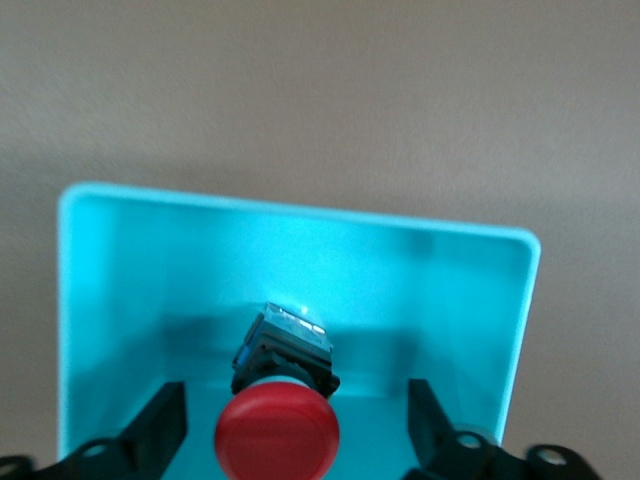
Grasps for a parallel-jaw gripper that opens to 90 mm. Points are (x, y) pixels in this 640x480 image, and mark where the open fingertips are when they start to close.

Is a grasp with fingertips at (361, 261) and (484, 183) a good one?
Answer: Yes

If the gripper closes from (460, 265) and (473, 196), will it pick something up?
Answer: No

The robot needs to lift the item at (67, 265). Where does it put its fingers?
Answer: [[304, 237], [310, 178]]

